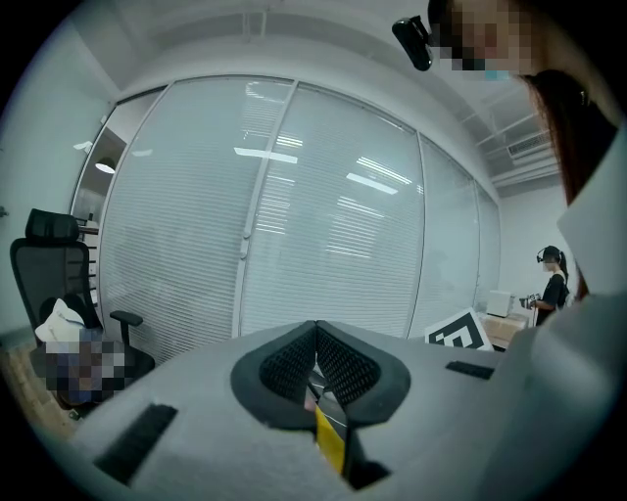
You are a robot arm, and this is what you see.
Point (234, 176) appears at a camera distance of 0.647 meters.
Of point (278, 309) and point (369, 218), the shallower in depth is point (278, 309).
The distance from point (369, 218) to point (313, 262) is 0.399 meters.
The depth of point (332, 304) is 0.732 meters.
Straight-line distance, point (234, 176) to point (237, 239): 0.321 meters.
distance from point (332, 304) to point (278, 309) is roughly 0.273 meters
